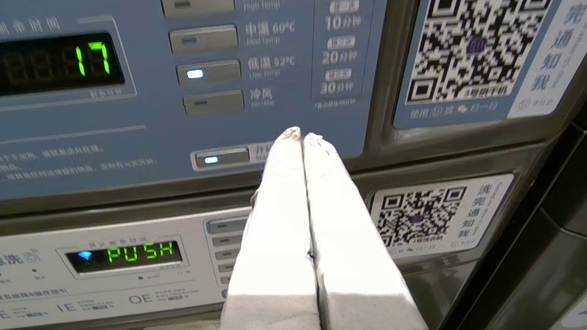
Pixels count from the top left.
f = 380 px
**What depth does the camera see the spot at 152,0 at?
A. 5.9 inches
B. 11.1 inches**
A. 5.9 inches

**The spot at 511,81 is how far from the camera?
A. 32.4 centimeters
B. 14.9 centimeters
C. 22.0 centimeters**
C. 22.0 centimeters

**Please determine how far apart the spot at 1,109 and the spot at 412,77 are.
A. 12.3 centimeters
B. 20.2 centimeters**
B. 20.2 centimeters

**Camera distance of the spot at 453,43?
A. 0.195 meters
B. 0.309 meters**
A. 0.195 meters

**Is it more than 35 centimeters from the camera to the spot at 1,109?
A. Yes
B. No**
B. No

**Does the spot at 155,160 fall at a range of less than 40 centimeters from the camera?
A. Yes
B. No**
A. Yes

